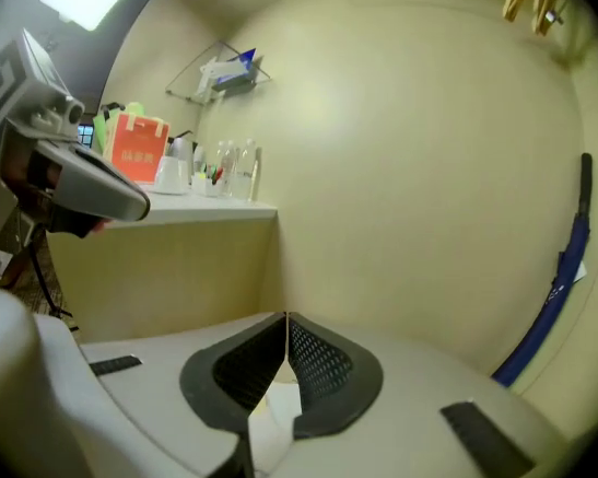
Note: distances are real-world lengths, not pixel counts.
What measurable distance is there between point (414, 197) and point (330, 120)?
30.6 centimetres

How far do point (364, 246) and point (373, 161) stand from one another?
0.217 meters

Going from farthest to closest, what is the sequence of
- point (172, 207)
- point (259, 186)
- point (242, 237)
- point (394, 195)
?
1. point (259, 186)
2. point (242, 237)
3. point (394, 195)
4. point (172, 207)

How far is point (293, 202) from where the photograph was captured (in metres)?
0.505

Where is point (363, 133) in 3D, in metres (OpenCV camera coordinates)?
(0.170, -0.268, 0.365)

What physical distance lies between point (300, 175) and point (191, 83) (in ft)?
2.977

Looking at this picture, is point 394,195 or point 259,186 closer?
point 394,195

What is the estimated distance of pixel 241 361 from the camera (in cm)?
6.9

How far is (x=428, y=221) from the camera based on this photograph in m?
0.327

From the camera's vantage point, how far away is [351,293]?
44.8 centimetres

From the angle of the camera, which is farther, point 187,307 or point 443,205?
point 187,307

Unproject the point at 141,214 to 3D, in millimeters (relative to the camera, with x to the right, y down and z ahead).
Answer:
(-135, -18, 107)

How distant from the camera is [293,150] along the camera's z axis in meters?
0.476

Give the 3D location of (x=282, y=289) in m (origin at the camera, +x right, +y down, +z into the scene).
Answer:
(-0.057, 0.179, 0.573)

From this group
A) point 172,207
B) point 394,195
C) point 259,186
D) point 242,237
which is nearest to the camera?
point 172,207

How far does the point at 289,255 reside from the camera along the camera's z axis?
1.768ft

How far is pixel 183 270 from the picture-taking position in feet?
1.081

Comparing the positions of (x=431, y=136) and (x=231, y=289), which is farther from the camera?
(x=231, y=289)

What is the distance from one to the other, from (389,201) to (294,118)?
38.9 cm

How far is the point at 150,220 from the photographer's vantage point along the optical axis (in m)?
0.233

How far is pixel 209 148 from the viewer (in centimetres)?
70.2

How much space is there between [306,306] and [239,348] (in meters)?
0.499

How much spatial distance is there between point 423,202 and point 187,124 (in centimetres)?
113.2
